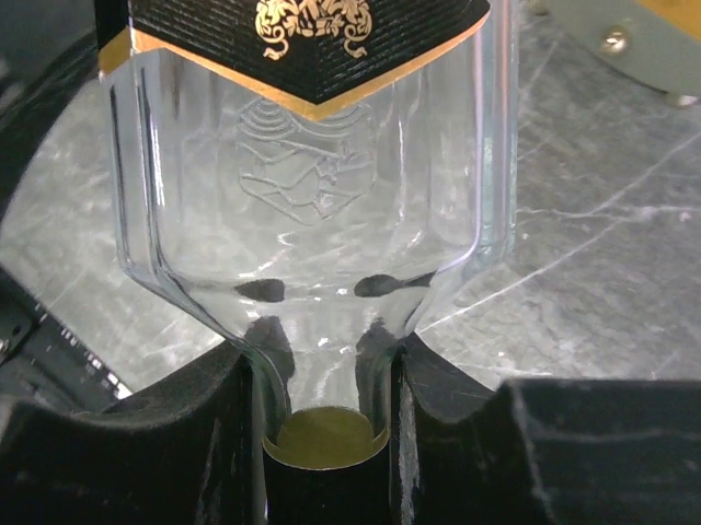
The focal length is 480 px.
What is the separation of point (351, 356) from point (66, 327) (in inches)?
18.55

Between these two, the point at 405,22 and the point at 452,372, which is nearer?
the point at 405,22

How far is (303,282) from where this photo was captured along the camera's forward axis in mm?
71

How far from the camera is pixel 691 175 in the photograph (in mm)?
423

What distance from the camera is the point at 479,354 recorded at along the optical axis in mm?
425

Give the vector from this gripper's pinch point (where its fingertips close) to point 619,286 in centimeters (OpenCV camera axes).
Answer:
(24.5, 0.3, 27.1)

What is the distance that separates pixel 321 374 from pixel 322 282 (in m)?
0.019

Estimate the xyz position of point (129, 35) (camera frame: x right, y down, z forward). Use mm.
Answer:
(-30, -31, 65)

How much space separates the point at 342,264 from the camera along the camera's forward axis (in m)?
0.070

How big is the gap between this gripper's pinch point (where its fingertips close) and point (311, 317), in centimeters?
7.6

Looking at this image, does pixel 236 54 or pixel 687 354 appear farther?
pixel 687 354

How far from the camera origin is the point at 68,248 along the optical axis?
0.465m

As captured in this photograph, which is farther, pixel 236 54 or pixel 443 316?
pixel 443 316

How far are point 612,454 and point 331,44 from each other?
0.187 ft

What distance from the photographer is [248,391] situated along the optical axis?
0.327 ft

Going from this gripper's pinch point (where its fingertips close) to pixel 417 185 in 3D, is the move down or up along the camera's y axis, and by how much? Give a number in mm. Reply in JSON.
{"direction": "up", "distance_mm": 29}

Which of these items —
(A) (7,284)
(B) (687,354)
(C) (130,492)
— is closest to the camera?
(C) (130,492)

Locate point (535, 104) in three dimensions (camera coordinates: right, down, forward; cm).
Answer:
(17.2, -14.7, 44.0)

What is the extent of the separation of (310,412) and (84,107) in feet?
1.661

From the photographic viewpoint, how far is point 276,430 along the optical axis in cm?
8.8

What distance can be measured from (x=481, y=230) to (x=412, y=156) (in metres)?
0.017

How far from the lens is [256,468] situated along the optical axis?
10.6 centimetres

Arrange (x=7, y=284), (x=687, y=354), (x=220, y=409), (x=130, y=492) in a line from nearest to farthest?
1. (x=130, y=492)
2. (x=220, y=409)
3. (x=687, y=354)
4. (x=7, y=284)

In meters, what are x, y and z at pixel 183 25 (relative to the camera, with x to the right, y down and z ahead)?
(-0.023, -0.032, 0.064)

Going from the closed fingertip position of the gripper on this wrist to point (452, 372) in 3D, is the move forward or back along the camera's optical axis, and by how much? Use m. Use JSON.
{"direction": "back", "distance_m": 0.058}

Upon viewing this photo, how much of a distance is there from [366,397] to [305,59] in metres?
0.057

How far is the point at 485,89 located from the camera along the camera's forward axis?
0.071 meters
